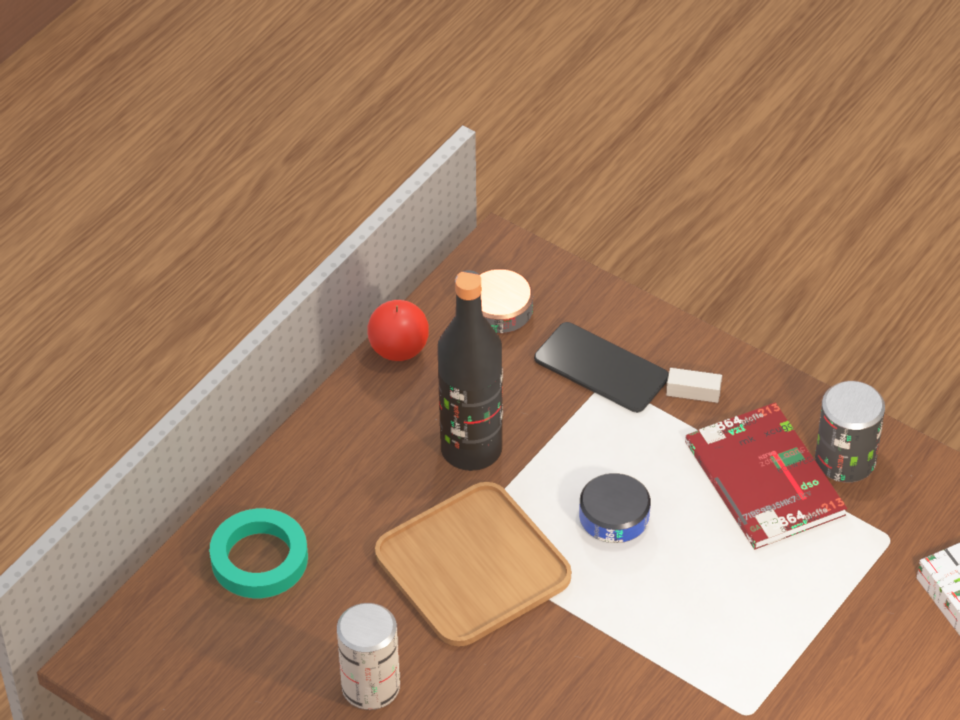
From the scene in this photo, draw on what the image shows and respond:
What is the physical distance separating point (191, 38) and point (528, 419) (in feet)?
5.390

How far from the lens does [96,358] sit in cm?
424.9

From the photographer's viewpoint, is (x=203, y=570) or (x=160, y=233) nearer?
(x=203, y=570)

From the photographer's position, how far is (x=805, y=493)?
3.228 metres

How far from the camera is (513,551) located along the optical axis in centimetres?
318.9

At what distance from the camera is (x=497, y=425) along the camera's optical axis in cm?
323.7

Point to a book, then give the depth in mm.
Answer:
(765, 476), 3246 mm

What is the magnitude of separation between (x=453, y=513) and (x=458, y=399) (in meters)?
0.146

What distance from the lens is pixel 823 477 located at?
10.643 ft

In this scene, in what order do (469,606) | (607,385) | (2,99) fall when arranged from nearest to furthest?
1. (469,606)
2. (607,385)
3. (2,99)

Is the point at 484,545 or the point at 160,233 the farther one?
the point at 160,233

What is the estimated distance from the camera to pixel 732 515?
126.92 inches

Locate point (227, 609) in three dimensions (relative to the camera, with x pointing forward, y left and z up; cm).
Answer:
(314.4, 29.4, -29.1)

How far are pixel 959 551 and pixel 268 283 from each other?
1544 mm

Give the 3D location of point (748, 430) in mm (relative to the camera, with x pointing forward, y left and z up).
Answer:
(3293, -328, -86)

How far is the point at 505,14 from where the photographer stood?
4.766 metres

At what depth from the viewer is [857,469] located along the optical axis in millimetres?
3236

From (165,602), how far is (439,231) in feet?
2.194
